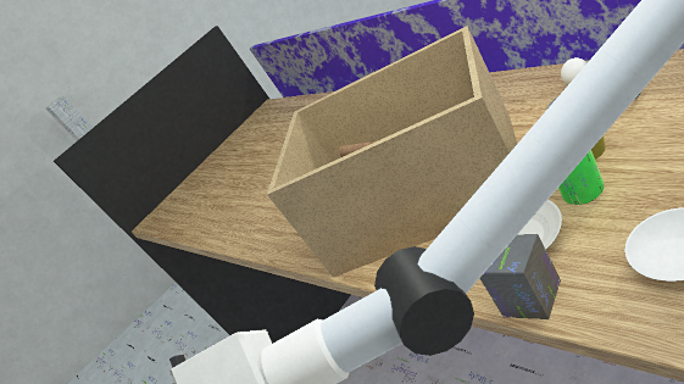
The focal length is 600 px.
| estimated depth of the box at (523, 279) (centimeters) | 76.4 |
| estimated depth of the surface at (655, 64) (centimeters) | 38.5 |
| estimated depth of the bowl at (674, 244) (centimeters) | 77.5 |
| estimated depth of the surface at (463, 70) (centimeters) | 118.3 |
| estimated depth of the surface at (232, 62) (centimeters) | 211.6 |
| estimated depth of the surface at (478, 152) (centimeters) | 95.7 |
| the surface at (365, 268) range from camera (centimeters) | 111.4 |
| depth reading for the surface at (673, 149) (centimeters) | 91.4 |
